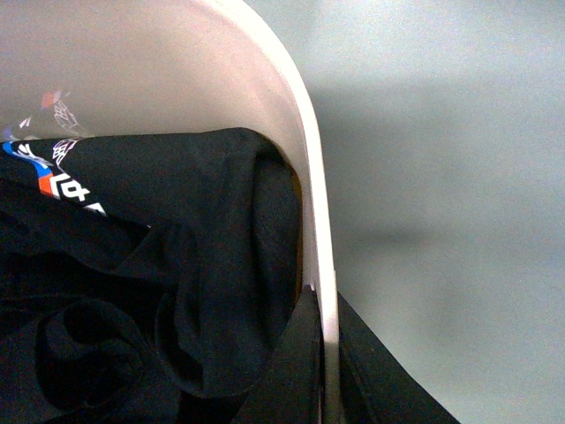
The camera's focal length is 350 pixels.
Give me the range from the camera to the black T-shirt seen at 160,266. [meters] 0.220 m
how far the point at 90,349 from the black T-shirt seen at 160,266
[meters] 0.064 m
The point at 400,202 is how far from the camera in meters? 0.306 m
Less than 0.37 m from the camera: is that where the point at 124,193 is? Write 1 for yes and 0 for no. 1
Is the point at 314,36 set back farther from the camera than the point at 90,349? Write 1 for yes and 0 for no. 1
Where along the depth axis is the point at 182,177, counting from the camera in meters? 0.193 m
